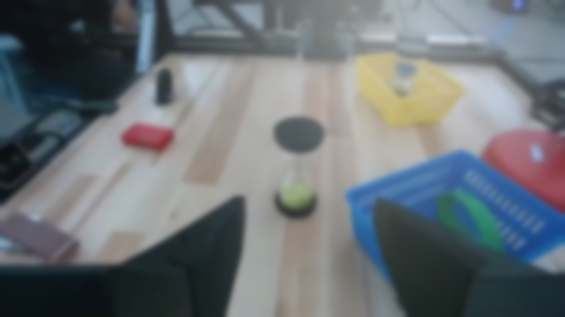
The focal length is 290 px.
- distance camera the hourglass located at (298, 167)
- Approximately 27.3 centimeters.
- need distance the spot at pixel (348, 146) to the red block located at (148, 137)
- Approximately 27.7 centimeters.
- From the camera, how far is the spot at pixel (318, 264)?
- Approximately 26.7 centimeters.
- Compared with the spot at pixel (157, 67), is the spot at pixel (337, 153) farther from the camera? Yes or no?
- No.
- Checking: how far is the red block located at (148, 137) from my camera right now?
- Approximately 39.2 centimeters.
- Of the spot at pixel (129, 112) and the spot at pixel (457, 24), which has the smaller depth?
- The spot at pixel (129, 112).
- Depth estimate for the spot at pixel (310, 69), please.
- Approximately 58.9 centimeters.
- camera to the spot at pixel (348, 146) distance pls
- Approximately 40.0 centimeters.
